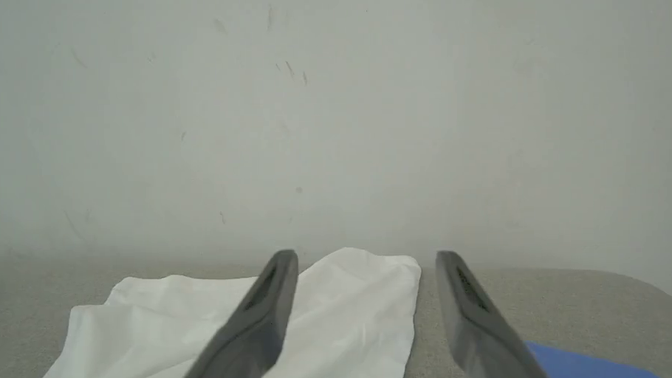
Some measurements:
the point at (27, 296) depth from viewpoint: 37.8 centimeters
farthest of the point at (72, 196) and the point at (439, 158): the point at (72, 196)
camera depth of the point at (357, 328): 29.4 centimeters
